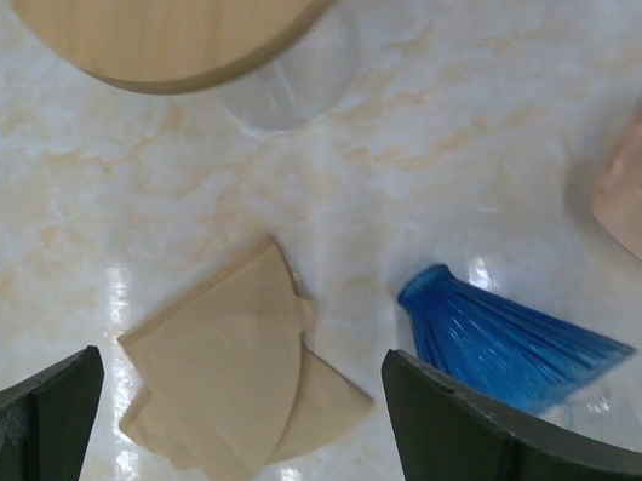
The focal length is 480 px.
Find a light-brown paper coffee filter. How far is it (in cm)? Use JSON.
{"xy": [215, 356], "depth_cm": 28.0}
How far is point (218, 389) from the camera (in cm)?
28.0
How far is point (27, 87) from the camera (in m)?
0.305
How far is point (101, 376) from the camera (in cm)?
14.9
